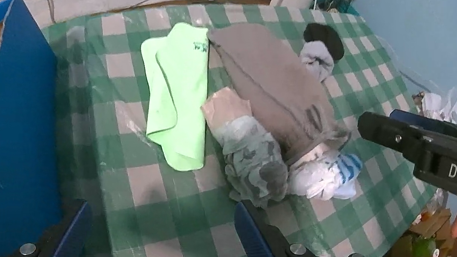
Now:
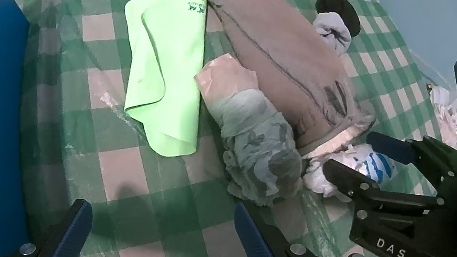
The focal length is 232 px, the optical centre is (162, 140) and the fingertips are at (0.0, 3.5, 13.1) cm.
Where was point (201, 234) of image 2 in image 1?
[209, 231]
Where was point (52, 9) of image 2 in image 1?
[77, 47]
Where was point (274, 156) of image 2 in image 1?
[263, 166]
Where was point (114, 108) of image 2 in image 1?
[138, 133]
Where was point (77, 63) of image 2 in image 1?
[105, 96]
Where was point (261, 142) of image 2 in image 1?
[253, 156]
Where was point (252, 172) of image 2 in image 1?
[247, 180]
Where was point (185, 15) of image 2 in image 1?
[191, 54]
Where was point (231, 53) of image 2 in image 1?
[230, 85]
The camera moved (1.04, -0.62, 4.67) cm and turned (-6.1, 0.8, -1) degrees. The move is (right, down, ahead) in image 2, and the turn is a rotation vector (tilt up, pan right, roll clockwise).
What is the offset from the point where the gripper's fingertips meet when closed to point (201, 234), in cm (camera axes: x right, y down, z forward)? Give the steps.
Match in image 1: (209, 231)
Lens distortion: small
With the camera's turn undone = (209, 231) rotated by (6.1, -0.8, 1) degrees = (203, 204)
Disparity in y = 204 - 234 = -30 px
Pixels from centre = 204 - 140 = 64 px
Depth = (focal length * move down - pixels from centre * move ahead) / disparity = (232 * (-0.62) - 64 * 4.67) / (-30) = (-143.84 - 298.88) / (-30) = -442.72 / (-30) = 14.8 cm
Right of the camera: about 2.7 cm
Down from the camera: about 6.4 cm
Offset = (right, down, depth) - fingertips = (2.7, 6.4, 14.8) - (0.0, 3.5, 13.1) = (2.7, 2.9, 1.7) cm
Between the fingers? no
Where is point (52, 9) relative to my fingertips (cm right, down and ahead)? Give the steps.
Match in image 1: (77, 47)
Lens distortion: too large to triangulate
Estimated depth: about 20.1 cm
Right of the camera: about -11.9 cm
Down from the camera: about -14.1 cm
Offset = (right, down, depth) - fingertips = (-11.9, -14.1, 20.1) - (0.0, 3.5, 13.1) = (-11.9, -17.6, 7.0) cm
Between the fingers? no
